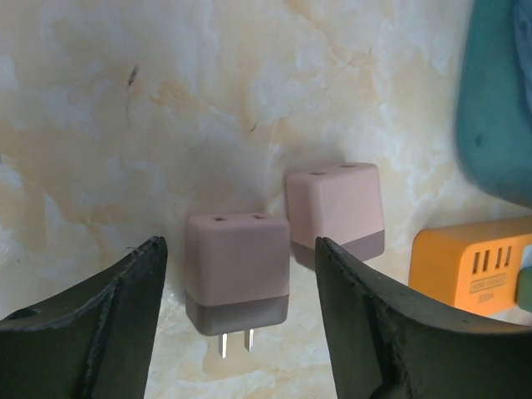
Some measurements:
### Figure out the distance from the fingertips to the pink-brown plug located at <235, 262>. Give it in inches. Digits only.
0.4

